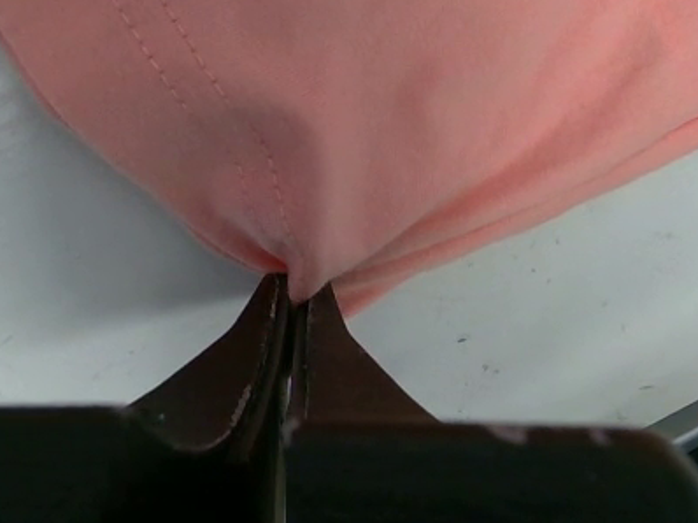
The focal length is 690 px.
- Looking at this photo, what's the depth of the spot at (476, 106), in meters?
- 0.133 m.
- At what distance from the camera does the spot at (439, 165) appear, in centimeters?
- 13.9 cm.
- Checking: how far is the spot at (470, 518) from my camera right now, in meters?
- 0.032 m.
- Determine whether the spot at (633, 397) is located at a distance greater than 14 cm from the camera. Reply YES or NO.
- YES.
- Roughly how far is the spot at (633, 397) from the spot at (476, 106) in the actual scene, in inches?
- 5.4 in.
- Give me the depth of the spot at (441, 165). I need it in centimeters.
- 13.9 cm.
